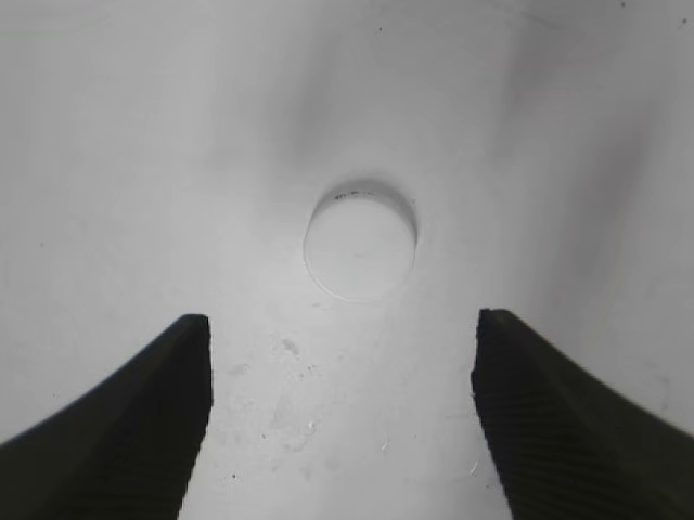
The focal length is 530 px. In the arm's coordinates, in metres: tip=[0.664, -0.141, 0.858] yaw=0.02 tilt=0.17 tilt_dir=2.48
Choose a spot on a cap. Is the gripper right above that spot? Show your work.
Cap: at (360, 245)
Going straight down, the gripper lands at: (368, 242)
Offset right in the picture: about -0.003 m
Offset up in the picture: about -0.001 m
Picture right, in the arm's axes = (cos(yaw), sin(yaw)) = (cos(0.02), sin(0.02)) = (1.000, 0.020)
Picture up, in the arm's axes = (-sin(yaw), cos(yaw)) = (-0.020, 1.000)
Move = offset right * picture right + offset up * picture up = -0.003 * (1.000, 0.020) + (-0.001) * (-0.020, 1.000) = (-0.003, -0.001) m
Target = tip + move = (0.664, -0.141) + (-0.003, -0.001) = (0.661, -0.142) m
Distance to move = sqrt((-0.003)^2 + (-0.001)^2) = 0.003 m
Lined up (within 0.02 m)? 0.003 < 0.02, so yes
